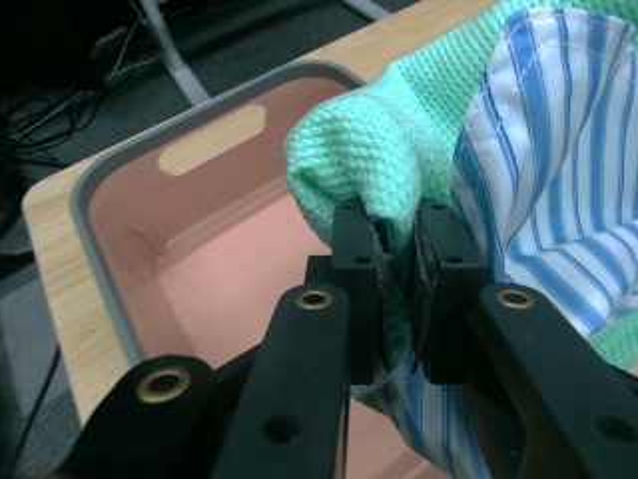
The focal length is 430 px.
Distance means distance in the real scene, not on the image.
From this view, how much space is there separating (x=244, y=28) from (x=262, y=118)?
170.5cm

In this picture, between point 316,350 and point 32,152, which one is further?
point 32,152

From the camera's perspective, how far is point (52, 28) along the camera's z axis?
4.382ft

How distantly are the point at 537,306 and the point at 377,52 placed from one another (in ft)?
1.443

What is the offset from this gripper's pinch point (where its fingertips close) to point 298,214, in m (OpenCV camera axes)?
(-0.036, -0.026, 0.228)

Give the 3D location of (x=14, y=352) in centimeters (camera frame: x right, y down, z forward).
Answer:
(-76.2, 28.4, 115.2)

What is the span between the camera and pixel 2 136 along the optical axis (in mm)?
1545

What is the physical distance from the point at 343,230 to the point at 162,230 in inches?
10.59

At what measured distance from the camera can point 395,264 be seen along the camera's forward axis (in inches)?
3.84

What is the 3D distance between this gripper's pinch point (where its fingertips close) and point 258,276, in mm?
213

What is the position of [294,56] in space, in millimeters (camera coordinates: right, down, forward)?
(-90, -689, 1639)

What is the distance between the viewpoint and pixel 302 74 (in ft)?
1.012

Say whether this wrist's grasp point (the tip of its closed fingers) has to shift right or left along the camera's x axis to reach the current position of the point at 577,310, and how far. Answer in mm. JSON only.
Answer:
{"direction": "right", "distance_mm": 40}

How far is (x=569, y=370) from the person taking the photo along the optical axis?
5.3cm

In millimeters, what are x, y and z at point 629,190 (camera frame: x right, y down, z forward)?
(90, -14, 117)

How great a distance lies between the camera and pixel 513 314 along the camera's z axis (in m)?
0.066

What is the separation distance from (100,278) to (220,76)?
1.560 metres

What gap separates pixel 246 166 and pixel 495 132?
0.850 ft

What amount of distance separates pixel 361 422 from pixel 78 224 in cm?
19.2

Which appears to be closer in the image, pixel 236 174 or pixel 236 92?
pixel 236 92

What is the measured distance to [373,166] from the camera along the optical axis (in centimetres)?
9.1

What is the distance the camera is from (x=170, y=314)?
0.296 meters

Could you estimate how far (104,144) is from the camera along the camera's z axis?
5.027 ft

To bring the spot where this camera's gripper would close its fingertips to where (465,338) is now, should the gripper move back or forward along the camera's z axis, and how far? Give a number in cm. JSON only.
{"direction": "back", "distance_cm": 3.3}

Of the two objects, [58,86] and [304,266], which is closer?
[304,266]

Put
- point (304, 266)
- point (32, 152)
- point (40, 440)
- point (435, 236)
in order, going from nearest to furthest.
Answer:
point (435, 236), point (304, 266), point (40, 440), point (32, 152)

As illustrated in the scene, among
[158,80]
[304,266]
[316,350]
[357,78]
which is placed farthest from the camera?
[158,80]
